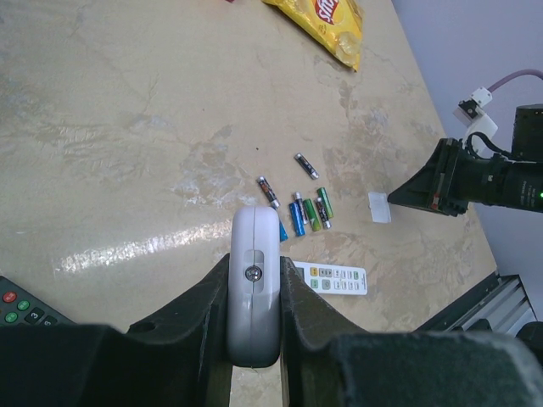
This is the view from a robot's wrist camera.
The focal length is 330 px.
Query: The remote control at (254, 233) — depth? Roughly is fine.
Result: About 4 inches.
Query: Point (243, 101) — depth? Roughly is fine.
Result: About 17 inches.
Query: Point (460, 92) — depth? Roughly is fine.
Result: About 28 inches.
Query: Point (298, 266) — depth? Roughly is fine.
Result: About 15 inches.
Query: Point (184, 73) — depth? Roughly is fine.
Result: About 15 inches.
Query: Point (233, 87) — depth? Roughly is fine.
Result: About 17 inches.
